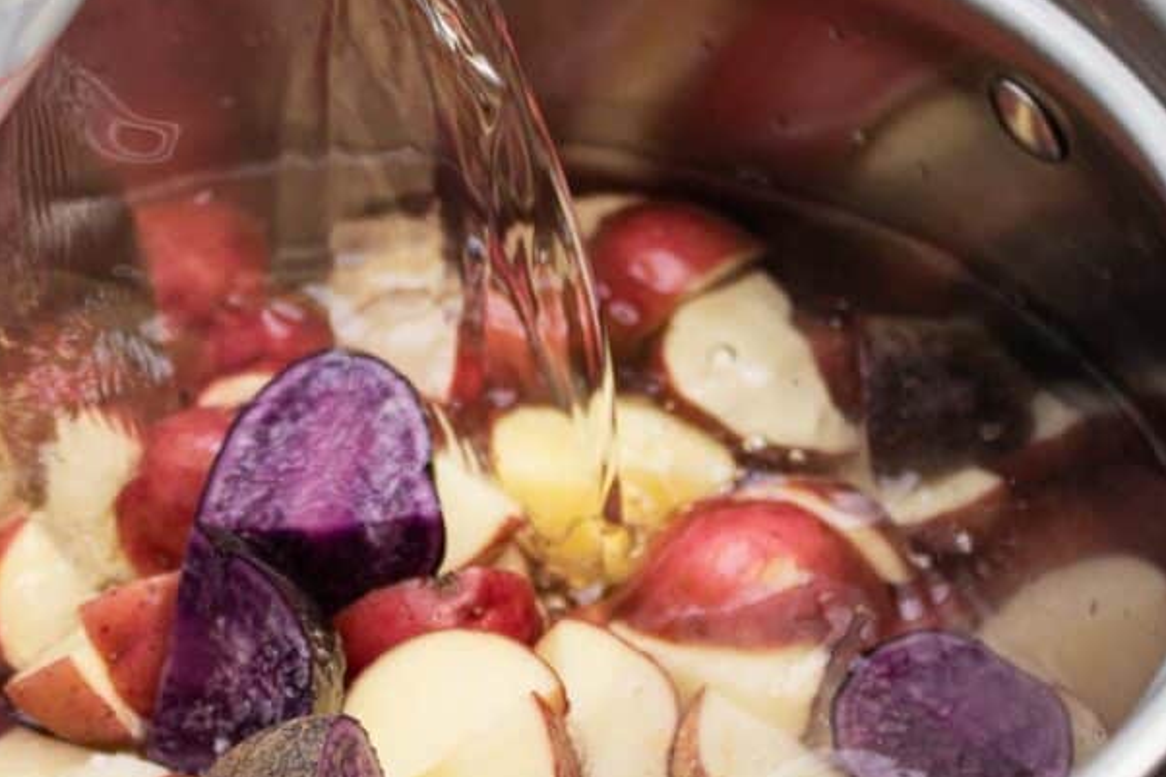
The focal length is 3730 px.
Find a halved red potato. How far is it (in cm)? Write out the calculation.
Pixel: (754, 578)
Edges: (628, 578), (884, 580)
Span in pixels = √((884 − 628)² + (580 − 578)²) = 256 px
Real span ≈ 4.2 cm
Depth = focal length × real span ÷ span in pixels = 3730 × 4.2 ÷ 256 = 61.2 cm
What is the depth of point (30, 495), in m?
0.650
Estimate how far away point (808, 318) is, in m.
0.685
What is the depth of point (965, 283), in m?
0.673
